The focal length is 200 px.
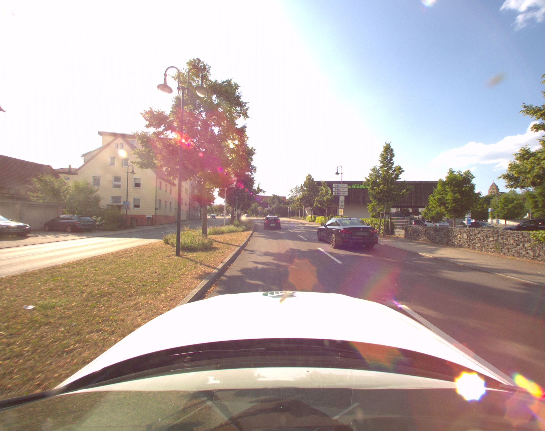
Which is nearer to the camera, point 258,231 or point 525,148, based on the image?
point 525,148

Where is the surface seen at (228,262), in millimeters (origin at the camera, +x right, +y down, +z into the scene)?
(-1539, 1528, 6494)

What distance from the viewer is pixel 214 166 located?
956cm

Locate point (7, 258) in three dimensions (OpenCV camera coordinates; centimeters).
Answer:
(-970, 159, 734)

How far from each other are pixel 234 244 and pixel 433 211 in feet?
118

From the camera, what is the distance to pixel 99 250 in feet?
30.0

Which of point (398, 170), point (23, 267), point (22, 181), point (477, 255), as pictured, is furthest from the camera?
point (22, 181)

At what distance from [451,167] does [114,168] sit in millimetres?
38988

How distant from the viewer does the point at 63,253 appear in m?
8.31

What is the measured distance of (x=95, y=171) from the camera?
2741cm

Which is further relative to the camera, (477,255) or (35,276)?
(477,255)

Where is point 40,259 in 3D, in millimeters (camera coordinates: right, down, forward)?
(-8183, 1559, 7089)

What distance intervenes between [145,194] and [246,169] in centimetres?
2207

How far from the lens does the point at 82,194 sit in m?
20.4

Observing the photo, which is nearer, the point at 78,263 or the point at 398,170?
the point at 78,263

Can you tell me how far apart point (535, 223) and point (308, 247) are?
17.9 m

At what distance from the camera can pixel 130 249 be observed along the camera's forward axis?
8280mm

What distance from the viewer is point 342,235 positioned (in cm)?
813

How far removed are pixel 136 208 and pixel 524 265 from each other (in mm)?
34808

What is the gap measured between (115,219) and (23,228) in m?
7.73

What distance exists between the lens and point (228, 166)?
386 inches

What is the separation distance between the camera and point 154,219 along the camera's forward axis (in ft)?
94.0

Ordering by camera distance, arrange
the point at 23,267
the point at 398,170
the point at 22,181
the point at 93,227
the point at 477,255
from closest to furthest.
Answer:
the point at 23,267 < the point at 477,255 < the point at 398,170 < the point at 93,227 < the point at 22,181
